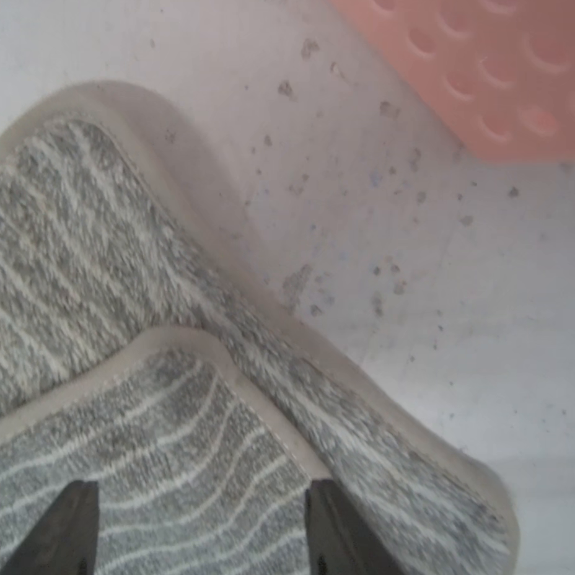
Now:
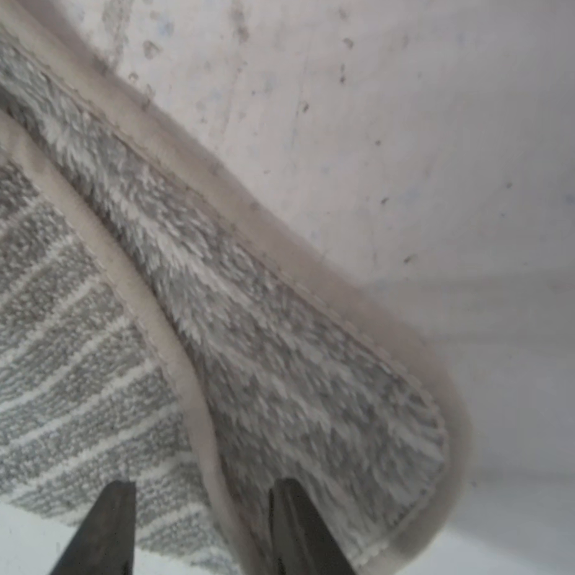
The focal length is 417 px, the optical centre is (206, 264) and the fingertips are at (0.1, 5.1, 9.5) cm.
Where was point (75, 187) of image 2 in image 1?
[263, 390]
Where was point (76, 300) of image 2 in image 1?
[266, 475]
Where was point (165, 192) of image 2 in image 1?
[342, 398]
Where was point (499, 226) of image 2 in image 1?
[510, 432]
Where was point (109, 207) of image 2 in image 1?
[291, 405]
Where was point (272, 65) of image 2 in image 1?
[395, 332]
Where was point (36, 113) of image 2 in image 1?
[237, 338]
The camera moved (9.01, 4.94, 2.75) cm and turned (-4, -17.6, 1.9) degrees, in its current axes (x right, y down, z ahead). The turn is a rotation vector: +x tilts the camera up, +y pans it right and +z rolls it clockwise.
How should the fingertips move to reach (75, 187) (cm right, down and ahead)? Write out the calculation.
Same point in image 1: (263, 390)
Lens distortion: small
Without the rotation = (263, 390) rotated by (4, 17.6, -1.9) degrees = (405, 365)
Shift in x = 405 − 75 = 330 px
Pixels from centre = 405 − 206 = 199 px
Depth = (focal length × move right − pixels from centre × move ahead) / shift = (417 × 9.01 − 199 × 2.75) / 330 = (3757.17 − 547.25) / 330 = 3209.92 / 330 = 9.7 cm
Right of the camera = (x − centre x) × depth / focal length = (75 − 206) × 9.7 / 417 = -3.0 cm
Down from the camera = (y − centre y) × depth / focal length = (187 − 264) × 9.7 / 417 = -1.8 cm
Offset = (right, down, depth) − fingertips = (-3.0, -1.8, 9.7) − (0.1, 5.1, 9.5) = (-3.1, -6.9, 0.2) cm
Between the fingers? no
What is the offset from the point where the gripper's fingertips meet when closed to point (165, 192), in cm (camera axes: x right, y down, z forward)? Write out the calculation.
Same point in image 1: (342, 398)
Lens distortion: small
Without the rotation = (342, 398) rotated by (4, 17.6, -1.9) degrees = (505, 378)
Shift in x = 505 − 165 = 340 px
Pixels from centre = 505 − 206 = 299 px
Depth = (focal length × move right − pixels from centre × move ahead) / shift = (417 × 9.01 − 299 × 2.75) / 340 = (3757.17 − 822.25) / 340 = 2934.92 / 340 = 8.6 cm
Right of the camera = (x − centre x) × depth / focal length = (165 − 206) × 8.6 / 417 = -0.8 cm
Down from the camera = (y − centre y) × depth / focal length = (192 − 264) × 8.6 / 417 = -1.5 cm
Offset = (right, down, depth) − fingertips = (-0.8, -1.5, 8.6) − (0.1, 5.1, 9.5) = (-0.9, -6.6, -0.9) cm
Between the fingers? no
